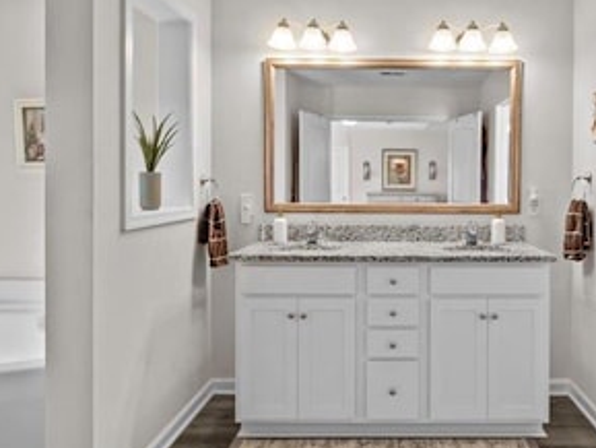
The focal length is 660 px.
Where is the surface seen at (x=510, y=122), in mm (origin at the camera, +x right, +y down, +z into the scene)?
(1209, -573, 3606)

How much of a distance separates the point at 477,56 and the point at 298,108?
106 cm

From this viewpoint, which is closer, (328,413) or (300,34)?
(328,413)

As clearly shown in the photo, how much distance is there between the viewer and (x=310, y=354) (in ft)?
10.4

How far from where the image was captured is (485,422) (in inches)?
121

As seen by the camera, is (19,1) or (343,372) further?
(19,1)

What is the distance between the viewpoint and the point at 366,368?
316cm

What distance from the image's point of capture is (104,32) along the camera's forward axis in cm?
244

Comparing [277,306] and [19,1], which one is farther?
[19,1]

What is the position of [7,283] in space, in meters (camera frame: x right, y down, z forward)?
(-1.59, 0.32, 3.97)

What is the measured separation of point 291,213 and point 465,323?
1.22m

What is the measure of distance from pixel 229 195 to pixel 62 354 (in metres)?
1.59

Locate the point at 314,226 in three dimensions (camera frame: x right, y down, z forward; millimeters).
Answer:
(110, 9, 3810)

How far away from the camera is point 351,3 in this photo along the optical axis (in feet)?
12.1

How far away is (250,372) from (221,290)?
0.77 m

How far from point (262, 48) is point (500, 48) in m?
1.33

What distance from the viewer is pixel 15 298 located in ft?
13.0

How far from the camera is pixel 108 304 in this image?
254 cm

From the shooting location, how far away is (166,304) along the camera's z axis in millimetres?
3179

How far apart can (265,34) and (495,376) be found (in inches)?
87.5

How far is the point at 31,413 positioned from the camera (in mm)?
2725
